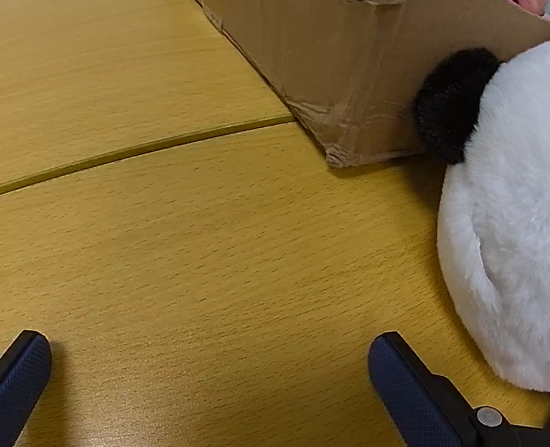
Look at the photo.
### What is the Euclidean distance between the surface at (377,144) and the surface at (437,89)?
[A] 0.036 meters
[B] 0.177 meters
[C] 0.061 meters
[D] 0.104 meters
A

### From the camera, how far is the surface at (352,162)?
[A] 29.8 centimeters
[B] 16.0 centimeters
B

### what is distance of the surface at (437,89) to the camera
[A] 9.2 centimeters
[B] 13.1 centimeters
B

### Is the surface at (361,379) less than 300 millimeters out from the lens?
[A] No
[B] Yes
B

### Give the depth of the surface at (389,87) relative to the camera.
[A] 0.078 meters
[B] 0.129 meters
B

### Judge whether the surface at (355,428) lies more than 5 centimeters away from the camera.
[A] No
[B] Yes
B

